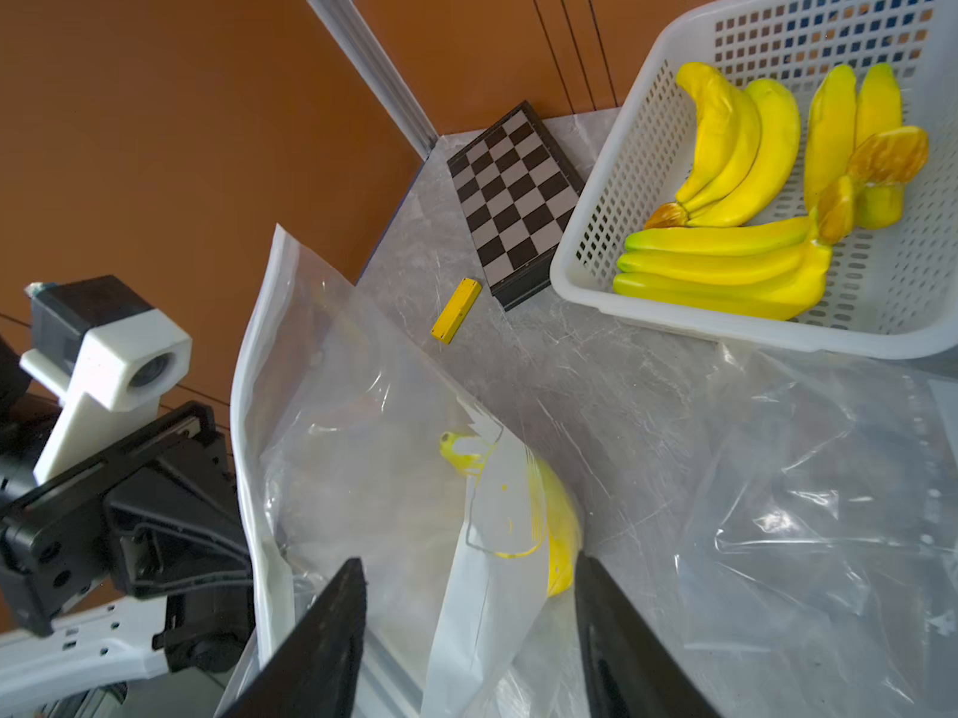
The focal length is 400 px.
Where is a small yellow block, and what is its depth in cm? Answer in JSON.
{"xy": [455, 309], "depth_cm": 56.4}
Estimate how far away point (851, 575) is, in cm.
27.0
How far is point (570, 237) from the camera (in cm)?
38.7
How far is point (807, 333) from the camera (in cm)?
25.1
